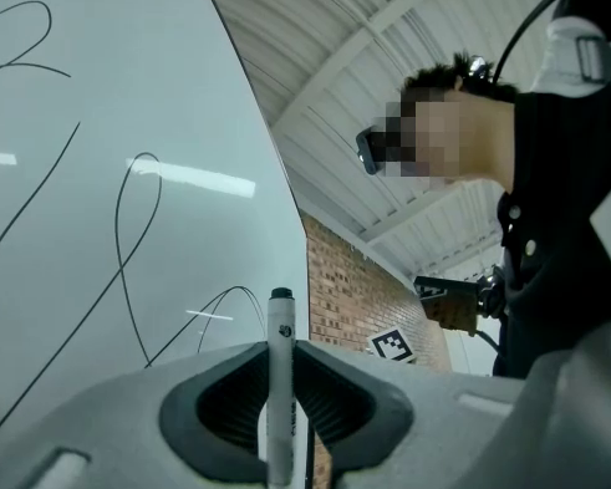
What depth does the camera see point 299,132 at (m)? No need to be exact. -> 1.5 m
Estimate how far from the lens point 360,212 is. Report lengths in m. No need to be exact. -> 2.3 m
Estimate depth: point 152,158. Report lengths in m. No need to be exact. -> 0.1 m
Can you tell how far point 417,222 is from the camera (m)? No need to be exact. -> 2.5 m
